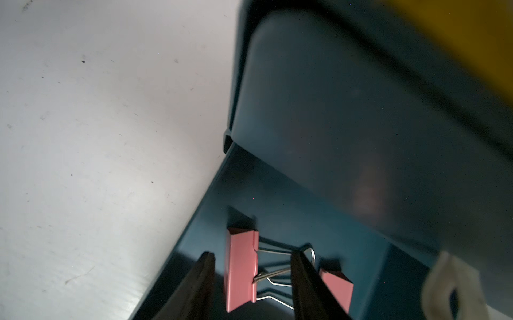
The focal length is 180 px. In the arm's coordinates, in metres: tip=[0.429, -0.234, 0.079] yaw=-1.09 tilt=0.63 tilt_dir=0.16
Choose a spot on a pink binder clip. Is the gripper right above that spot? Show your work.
Pink binder clip: at (337, 282)
Where the gripper would land: (239, 232)
Gap right in the picture ~ 0.084 m
Gap up in the picture ~ -0.044 m
Picture right, in the arm's axes = (cos(yaw), sin(yaw)) = (cos(-1.09), sin(-1.09)) = (0.462, -0.887)
Picture up, in the arm's axes = (-sin(yaw), cos(yaw)) = (0.887, 0.462)
Move = gap right * picture right + gap up * picture up = 0.084 * (0.462, -0.887) + (-0.044) * (0.887, 0.462) = (0.000, -0.095) m
Goal = tip + move = (0.429, -0.234) + (0.000, -0.095) = (0.429, -0.329) m
Length of the move = sqrt(0.000**2 + (-0.095)**2) = 0.095 m
Lined up (within 0.02 m)? 0.095 >= 0.02, so no
